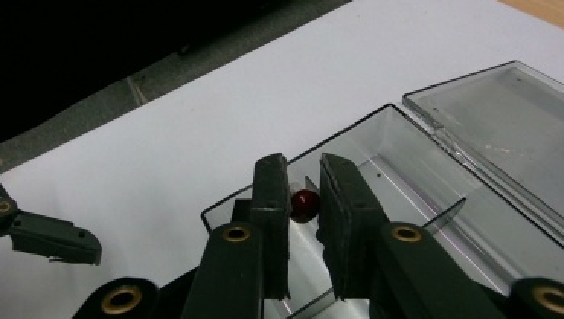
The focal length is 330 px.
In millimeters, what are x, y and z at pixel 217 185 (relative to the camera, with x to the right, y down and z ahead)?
(-45, 18, 230)

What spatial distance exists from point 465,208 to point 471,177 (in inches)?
0.90

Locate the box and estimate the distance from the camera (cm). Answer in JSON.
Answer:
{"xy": [400, 141], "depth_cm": 19.6}

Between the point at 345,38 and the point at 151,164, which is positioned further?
the point at 345,38

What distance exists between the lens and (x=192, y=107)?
276 millimetres

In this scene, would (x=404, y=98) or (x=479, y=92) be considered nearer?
(x=404, y=98)

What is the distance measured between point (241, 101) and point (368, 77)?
10.4cm

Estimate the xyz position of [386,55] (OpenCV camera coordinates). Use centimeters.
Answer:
(8.7, -8.7, 27.8)

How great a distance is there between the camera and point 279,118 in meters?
0.256

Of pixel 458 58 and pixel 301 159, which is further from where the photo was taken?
pixel 458 58

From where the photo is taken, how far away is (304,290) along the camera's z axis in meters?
0.180

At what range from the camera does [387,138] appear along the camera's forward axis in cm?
20.5

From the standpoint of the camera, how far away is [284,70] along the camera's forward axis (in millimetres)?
285

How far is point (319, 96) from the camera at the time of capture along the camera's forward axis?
26.3 centimetres

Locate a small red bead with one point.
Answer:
(304, 203)

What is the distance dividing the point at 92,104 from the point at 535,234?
1.381 metres

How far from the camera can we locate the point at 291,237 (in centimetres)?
19.8

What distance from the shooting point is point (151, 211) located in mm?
225

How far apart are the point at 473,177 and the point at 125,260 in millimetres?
204
